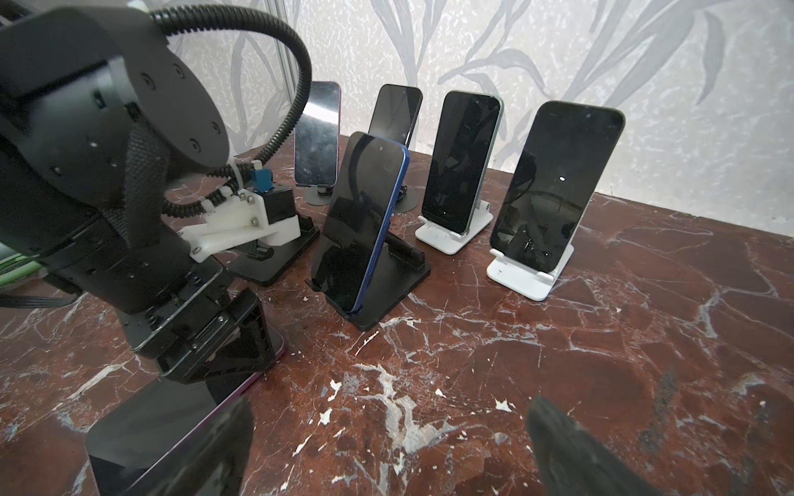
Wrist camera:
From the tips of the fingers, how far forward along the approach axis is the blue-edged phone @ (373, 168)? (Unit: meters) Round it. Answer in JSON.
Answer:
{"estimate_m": 0.18}
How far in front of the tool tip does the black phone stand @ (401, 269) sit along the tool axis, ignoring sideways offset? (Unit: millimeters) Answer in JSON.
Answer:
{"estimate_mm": 231}
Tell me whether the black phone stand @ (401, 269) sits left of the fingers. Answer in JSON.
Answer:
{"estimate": false}
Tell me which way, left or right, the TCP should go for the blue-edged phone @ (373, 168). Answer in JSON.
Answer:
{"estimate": "left"}
